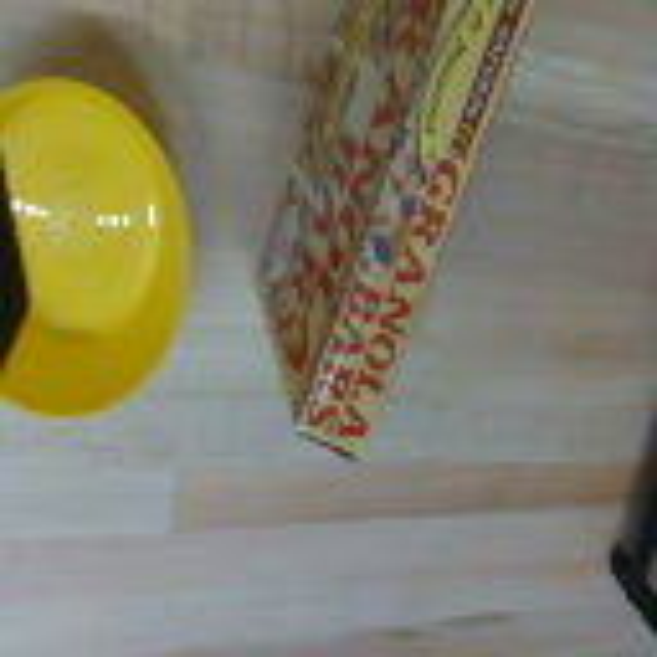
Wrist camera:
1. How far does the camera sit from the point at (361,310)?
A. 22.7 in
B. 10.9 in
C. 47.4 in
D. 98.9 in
B
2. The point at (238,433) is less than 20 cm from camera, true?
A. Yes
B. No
B
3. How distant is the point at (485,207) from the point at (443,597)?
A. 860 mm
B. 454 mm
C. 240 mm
C
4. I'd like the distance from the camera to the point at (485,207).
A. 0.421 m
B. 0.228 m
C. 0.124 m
A
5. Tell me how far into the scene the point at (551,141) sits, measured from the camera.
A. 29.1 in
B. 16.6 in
B
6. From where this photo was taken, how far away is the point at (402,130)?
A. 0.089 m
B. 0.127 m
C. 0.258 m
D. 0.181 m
C
